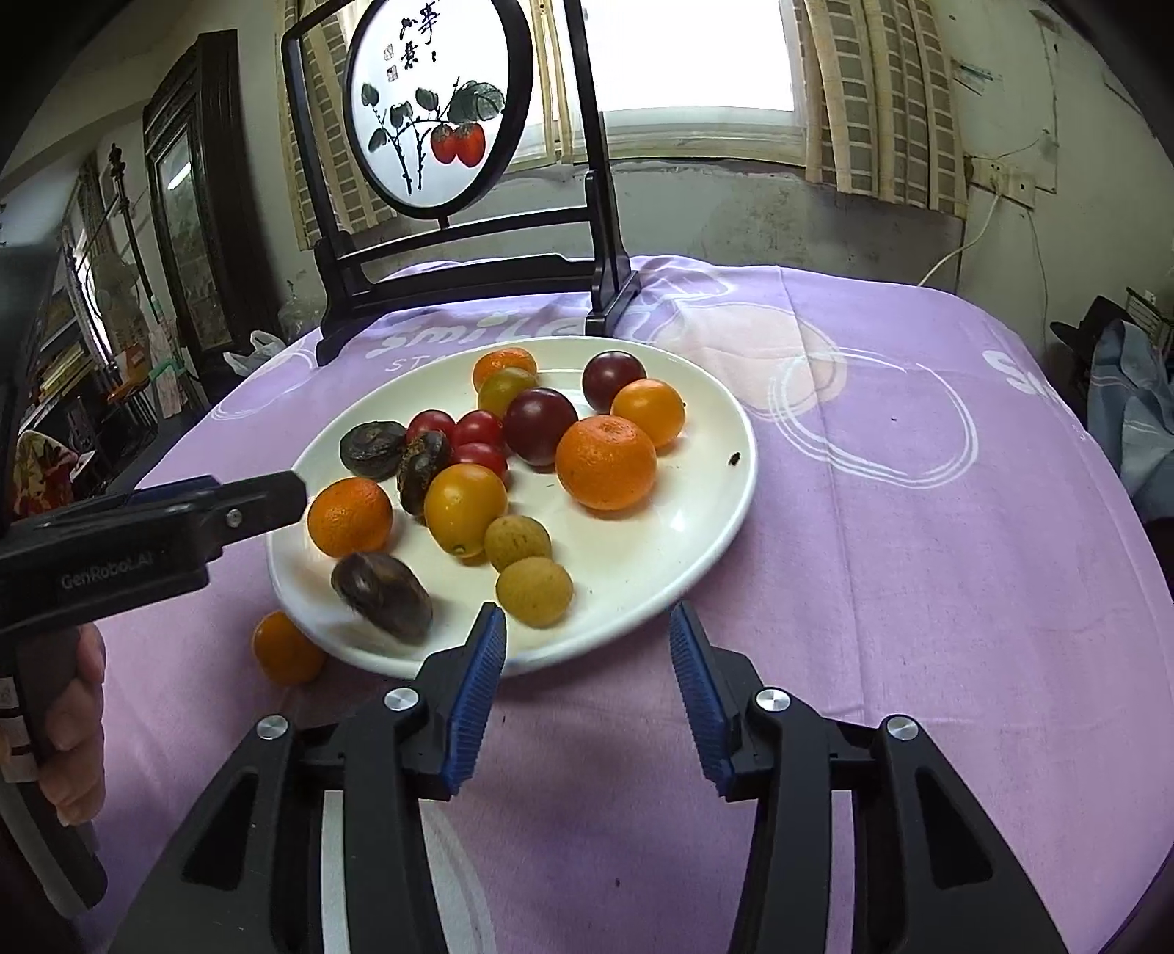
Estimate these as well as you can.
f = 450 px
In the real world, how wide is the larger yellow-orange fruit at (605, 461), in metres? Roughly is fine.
approximately 0.05 m
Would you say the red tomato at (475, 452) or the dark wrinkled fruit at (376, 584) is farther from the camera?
the red tomato
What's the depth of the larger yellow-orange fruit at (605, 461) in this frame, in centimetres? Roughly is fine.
approximately 19 cm
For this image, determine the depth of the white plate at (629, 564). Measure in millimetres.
approximately 188 mm
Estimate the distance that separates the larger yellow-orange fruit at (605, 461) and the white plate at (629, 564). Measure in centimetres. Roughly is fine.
approximately 4 cm
